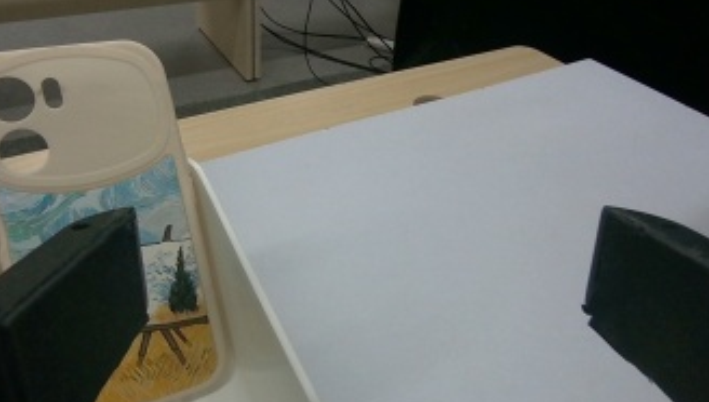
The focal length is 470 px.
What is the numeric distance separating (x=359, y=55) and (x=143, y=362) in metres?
1.906

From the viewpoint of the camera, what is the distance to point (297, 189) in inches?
14.34

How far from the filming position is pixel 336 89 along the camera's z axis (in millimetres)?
536

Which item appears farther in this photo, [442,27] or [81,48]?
[442,27]

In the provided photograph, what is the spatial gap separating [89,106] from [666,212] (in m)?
0.434

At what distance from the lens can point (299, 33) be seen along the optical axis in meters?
2.075

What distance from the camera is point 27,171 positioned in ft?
0.612

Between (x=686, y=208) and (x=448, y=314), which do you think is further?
(x=686, y=208)

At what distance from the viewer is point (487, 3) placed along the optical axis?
1.364 m

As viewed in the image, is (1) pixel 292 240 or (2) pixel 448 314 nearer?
(2) pixel 448 314

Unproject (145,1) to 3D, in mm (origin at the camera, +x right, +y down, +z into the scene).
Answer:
(-655, -627, 1416)

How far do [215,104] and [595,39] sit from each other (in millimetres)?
1160

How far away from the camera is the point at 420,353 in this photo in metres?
0.273

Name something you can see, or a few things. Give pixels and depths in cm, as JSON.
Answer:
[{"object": "case", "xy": [87, 191], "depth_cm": 19.6}]

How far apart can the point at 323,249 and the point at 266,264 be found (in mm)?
40

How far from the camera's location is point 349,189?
1.225ft

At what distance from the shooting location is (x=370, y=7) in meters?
2.373

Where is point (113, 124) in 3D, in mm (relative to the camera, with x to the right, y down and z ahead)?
(-105, -33, 197)
